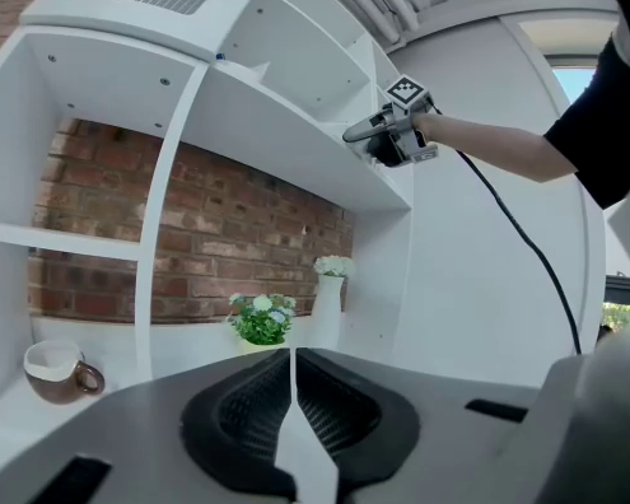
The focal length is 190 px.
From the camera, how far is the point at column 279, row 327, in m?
0.39
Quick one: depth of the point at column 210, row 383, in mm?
60
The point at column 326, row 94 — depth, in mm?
535
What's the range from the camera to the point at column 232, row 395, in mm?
56
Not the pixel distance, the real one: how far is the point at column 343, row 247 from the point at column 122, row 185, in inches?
33
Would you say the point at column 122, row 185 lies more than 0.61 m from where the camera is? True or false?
False
